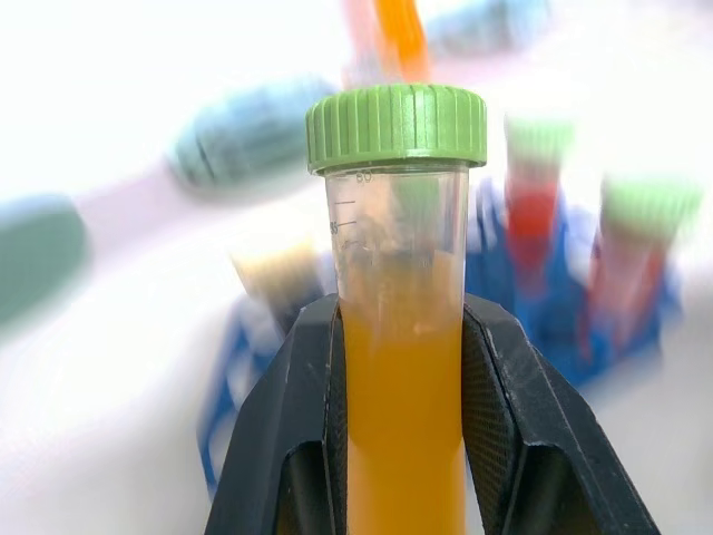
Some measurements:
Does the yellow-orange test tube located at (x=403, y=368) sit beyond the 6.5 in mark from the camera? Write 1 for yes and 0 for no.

0

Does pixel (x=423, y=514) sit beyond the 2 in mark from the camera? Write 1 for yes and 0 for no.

1

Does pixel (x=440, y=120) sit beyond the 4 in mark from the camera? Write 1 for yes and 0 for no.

0

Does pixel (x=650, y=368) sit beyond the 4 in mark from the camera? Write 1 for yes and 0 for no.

1

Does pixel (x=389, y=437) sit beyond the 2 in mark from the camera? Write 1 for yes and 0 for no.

1

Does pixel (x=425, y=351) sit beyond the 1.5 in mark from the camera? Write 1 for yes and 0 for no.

1

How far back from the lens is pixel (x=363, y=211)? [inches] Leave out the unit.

3.0

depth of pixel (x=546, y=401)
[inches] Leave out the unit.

2.5

